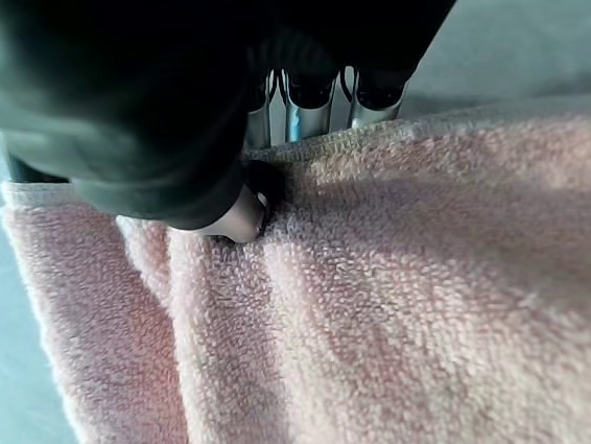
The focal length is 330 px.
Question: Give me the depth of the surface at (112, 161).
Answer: Roughly 2.1 in.

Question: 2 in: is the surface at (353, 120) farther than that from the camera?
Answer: Yes

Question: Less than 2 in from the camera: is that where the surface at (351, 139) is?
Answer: No

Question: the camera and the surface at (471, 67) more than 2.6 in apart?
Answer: Yes

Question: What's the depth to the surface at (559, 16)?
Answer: Depth: 6.0 in.

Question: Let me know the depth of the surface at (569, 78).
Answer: 6.2 in, roughly.

